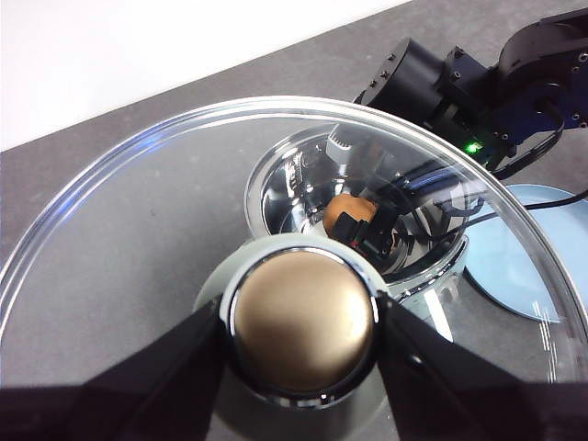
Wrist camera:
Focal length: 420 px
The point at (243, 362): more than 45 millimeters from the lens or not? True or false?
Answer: true
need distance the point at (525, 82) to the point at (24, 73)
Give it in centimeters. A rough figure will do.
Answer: approx 73 centimeters
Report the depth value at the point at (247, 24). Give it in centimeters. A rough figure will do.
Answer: Depth: 81 centimeters.
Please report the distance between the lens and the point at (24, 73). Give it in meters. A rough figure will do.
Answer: Close to 0.68 meters.
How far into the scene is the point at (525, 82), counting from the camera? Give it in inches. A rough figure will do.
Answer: That's 11 inches.
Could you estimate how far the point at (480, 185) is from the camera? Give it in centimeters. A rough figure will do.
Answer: Estimated at 19 centimeters.
